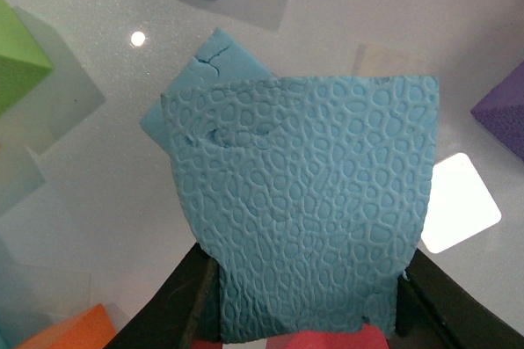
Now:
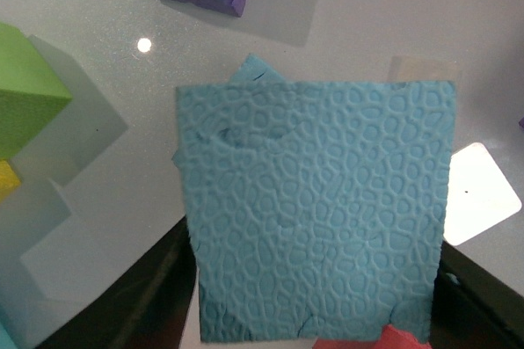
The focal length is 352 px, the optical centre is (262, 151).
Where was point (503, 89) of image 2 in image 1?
[458, 80]
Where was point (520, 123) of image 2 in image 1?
[472, 111]
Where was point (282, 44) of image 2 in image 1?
[257, 27]
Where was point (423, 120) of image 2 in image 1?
moved
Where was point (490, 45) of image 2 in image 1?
[448, 38]
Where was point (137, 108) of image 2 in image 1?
[116, 82]
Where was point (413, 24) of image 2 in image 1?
[379, 15]
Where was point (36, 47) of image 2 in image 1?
[20, 17]
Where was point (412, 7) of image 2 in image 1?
out of view
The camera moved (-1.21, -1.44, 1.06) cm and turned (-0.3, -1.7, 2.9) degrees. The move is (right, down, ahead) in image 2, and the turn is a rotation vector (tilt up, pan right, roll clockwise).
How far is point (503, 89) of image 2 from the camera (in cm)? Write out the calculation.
In image 1: (458, 80)
Lens distortion: small
Without the rotation = (458, 80) rotated by (0.3, 1.7, -2.9) degrees = (468, 67)
Parallax in x = 468 − 503 = -35 px
Pixels from centre = 468 − 262 = 206 px
Depth = (focal length × move right − pixels from centre × move ahead) / parallax = (352 × (-1.21) − 206 × 1.06) / (-35) = (-425.92 − 218.36) / (-35) = -644.28 / (-35) = 18.4 cm
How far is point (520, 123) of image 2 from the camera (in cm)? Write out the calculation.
In image 1: (472, 111)
Lens distortion: small
Without the rotation = (472, 111) rotated by (0.3, 1.7, -2.9) degrees = (484, 97)
Parallax in x = 484 − 520 = -36 px
Pixels from centre = 484 − 262 = 222 px
Depth = (focal length × move right − pixels from centre × move ahead) / parallax = (352 × (-1.21) − 222 × 1.06) / (-36) = (-425.92 − 235.32) / (-36) = -661.24 / (-36) = 18.4 cm
